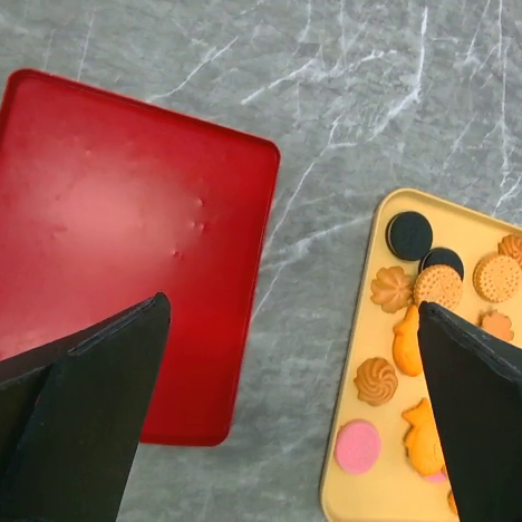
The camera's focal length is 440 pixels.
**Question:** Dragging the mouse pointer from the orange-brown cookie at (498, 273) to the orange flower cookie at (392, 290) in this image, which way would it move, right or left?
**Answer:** left

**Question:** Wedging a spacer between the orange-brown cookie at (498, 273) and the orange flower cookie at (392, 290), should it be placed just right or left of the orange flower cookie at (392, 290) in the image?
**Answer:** right

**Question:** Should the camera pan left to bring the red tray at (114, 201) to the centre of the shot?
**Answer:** yes

